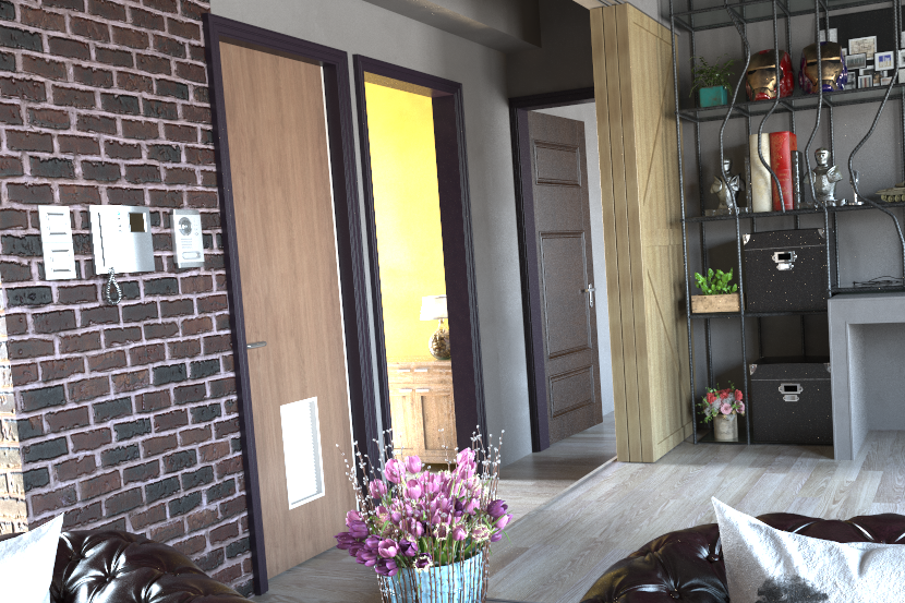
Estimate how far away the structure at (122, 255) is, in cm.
367.8
